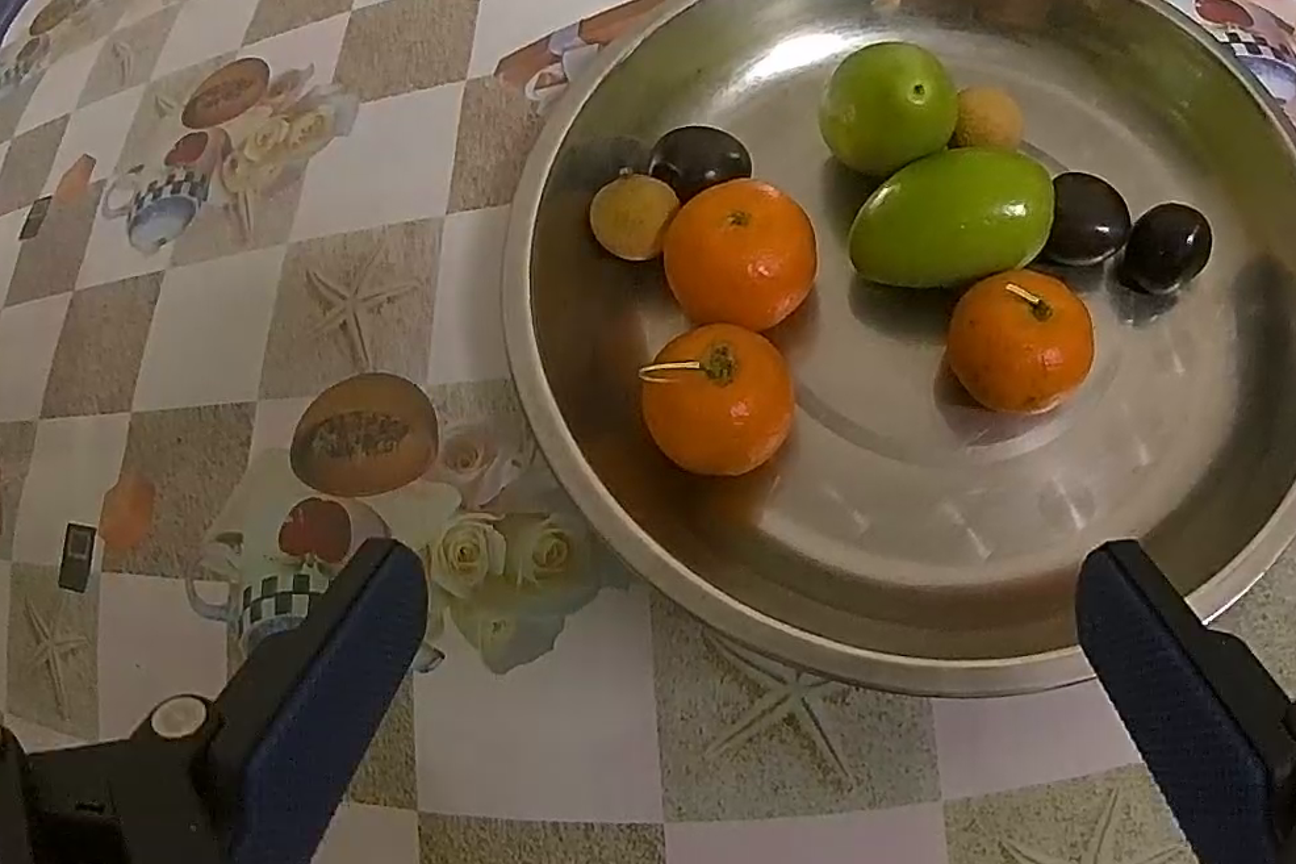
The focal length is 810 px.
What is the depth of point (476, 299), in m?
0.24
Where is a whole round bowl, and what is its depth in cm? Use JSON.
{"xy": [914, 541], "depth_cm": 19.5}
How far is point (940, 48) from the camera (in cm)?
26.3
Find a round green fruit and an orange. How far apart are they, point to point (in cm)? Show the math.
Round green fruit: at (891, 95), depth ≈ 20.1 cm
Orange: at (738, 250), depth ≈ 20.1 cm
Offset in the image plane ≈ 5.7 cm
Depth offset = 20.1 - 20.1 = 0.0 cm
Total distance = √(offset in the image plane² + depth offset²) = √(5.7² + 0.0²) = 5.7 cm
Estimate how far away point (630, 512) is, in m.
0.17
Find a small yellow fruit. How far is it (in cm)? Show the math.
Pixel: (628, 215)
Edges: (614, 254), (646, 175)
Apparent span = √((646 - 614)² + (254 - 175)²) = 85 px
Real span ≈ 2.4 cm
Depth = focal length · real span / apparent span = 810 · 2.4 / 85 = 22.9 cm
